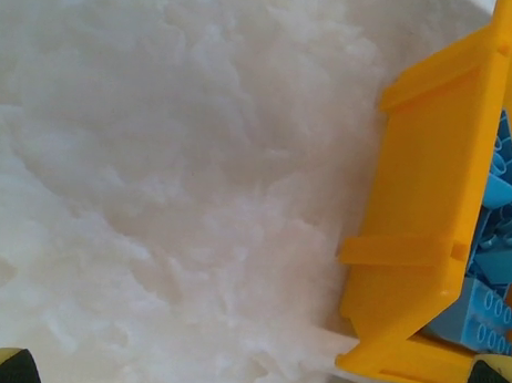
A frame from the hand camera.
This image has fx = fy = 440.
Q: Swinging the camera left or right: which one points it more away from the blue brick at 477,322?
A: left
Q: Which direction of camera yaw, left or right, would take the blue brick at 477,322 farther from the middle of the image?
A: left
